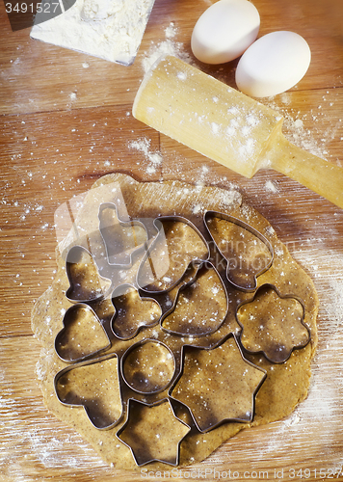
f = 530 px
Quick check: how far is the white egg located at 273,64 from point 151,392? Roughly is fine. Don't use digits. twenty-four centimetres
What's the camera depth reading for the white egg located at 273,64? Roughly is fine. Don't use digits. thirty-six centimetres
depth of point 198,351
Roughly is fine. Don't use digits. thirty-seven centimetres
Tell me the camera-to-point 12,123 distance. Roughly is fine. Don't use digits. forty centimetres
